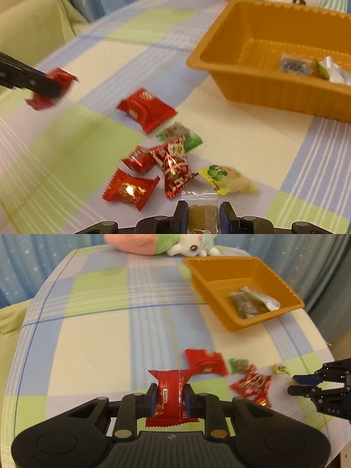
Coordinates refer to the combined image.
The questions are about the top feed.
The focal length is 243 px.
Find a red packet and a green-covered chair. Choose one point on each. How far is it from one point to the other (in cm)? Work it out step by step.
Red packet: at (146, 109), depth ≈ 25.8 cm
Green-covered chair: at (27, 23), depth ≈ 89.6 cm
Difference across the image ≈ 106.6 cm
Depth difference = 89.6 − 25.8 = 63.8 cm
Total distance = √(difference across the image² + depth difference²) = √(106.6² + 63.8²) = 124.2 cm
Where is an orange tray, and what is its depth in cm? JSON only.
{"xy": [311, 98], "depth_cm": 22.5}
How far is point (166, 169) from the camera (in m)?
0.212
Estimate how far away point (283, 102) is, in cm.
25.1
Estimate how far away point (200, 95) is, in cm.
29.3
